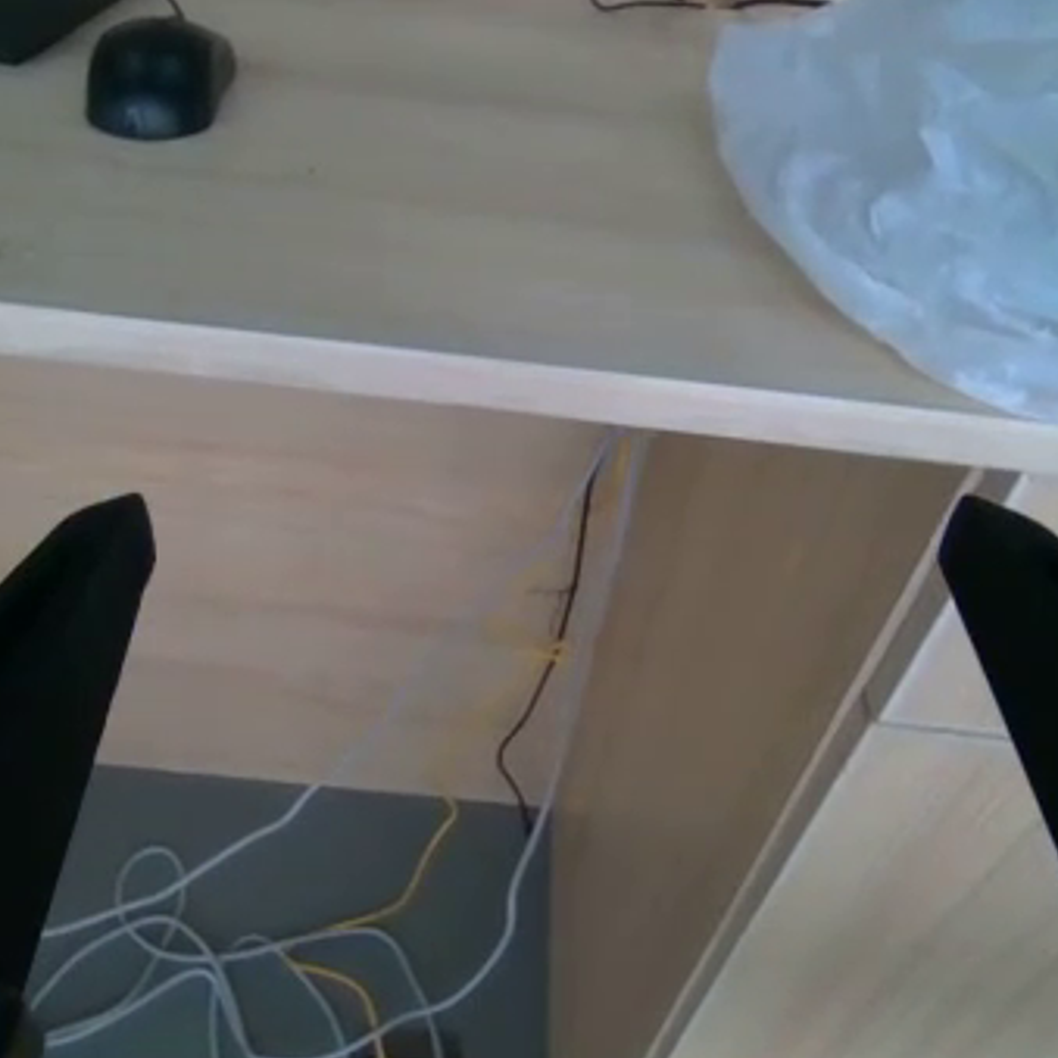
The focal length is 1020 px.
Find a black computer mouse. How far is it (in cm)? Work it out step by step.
Pixel: (163, 63)
Edge pixels: (88, 79), (229, 79)
Span in the image = 229 - 88 = 141 px
Real span ≈ 6.5 cm
Depth = focal length * real span / span in the image = 1020 * 6.5 / 141 = 47.0 cm
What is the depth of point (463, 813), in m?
1.354
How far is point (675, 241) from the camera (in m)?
0.422
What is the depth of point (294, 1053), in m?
1.157
